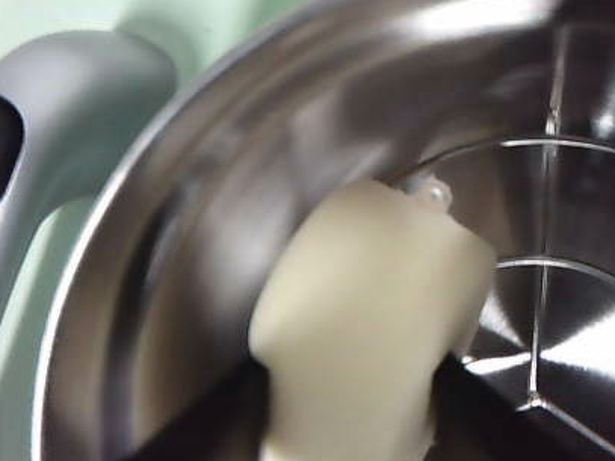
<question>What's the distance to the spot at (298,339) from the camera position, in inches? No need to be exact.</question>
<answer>4 in.</answer>
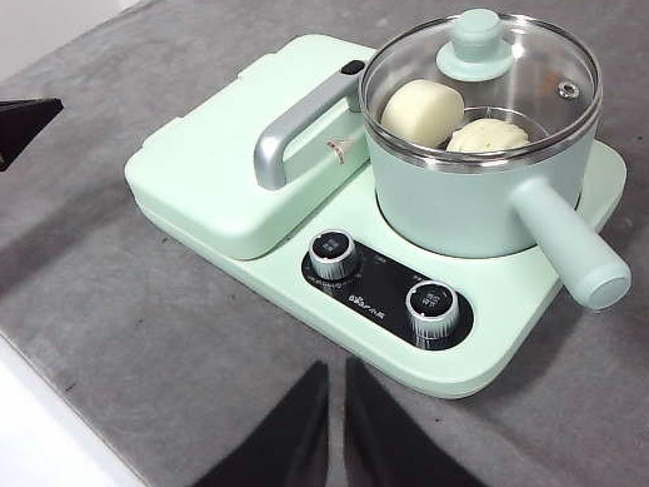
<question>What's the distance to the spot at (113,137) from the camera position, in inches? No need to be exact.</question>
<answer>27 in.</answer>
